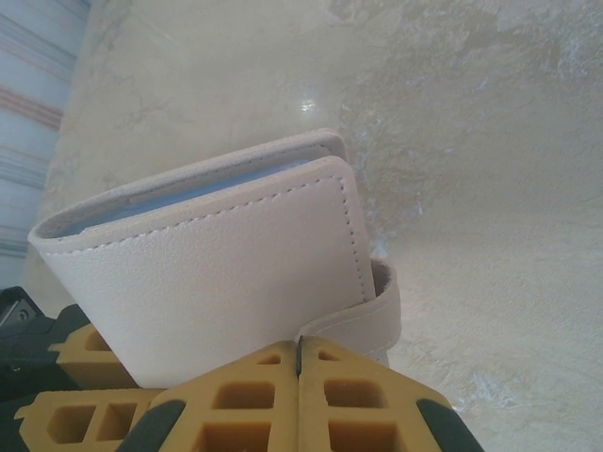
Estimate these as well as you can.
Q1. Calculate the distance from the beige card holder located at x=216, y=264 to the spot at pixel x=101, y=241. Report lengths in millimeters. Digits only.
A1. 25

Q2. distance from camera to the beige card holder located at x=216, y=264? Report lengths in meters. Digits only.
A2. 0.086

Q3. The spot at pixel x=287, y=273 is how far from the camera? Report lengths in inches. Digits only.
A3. 3.6

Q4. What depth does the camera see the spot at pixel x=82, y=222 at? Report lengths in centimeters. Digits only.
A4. 8.8

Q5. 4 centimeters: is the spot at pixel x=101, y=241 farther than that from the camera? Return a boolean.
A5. True

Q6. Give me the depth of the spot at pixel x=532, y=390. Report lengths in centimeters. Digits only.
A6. 21.3

